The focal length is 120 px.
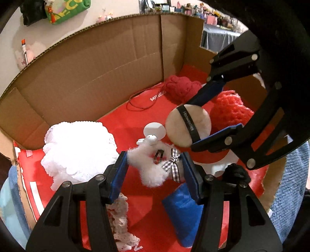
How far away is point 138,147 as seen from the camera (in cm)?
11.7

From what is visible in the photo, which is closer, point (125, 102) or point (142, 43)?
point (142, 43)

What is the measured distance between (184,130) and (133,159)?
0.206 ft

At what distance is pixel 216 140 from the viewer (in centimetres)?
9.5

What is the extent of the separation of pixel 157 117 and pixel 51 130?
0.148m

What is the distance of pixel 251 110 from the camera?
0.516 feet

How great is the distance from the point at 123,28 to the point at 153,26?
48 mm

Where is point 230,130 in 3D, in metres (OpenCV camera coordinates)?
(0.062, 0.006, 0.083)

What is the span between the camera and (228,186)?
63mm

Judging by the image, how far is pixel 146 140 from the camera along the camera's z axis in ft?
0.399

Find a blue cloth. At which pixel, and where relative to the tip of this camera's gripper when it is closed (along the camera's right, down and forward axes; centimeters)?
(184,211), offset (3.1, 5.2, -3.8)

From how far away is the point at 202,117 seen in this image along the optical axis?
0.427 feet

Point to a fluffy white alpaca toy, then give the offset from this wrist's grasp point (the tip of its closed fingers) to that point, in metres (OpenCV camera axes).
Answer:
(151, 167), offset (-0.002, 0.002, -0.034)

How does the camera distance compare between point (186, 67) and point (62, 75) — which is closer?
point (62, 75)

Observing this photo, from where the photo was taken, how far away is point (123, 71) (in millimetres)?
157

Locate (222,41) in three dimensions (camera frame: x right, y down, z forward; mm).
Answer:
(537, -648, 658)

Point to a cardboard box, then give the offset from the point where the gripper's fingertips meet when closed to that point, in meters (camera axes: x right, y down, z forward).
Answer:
[97,64], offset (-0.070, -0.109, -0.007)

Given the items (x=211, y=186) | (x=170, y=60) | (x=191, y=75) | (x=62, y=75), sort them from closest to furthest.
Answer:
1. (x=211, y=186)
2. (x=62, y=75)
3. (x=170, y=60)
4. (x=191, y=75)

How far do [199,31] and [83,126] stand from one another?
23.4 centimetres

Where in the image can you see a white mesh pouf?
(77, 149)

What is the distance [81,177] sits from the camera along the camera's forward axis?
0.278 ft
